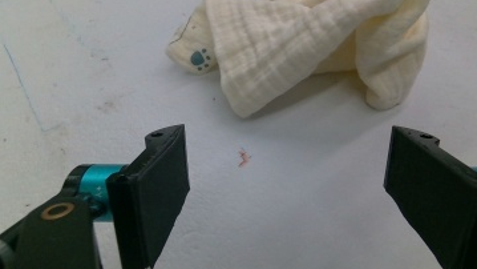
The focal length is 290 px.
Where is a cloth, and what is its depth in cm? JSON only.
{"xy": [310, 35], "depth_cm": 15.2}
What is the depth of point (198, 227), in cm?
15.0
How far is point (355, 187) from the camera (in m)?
0.16
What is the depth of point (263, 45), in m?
0.18
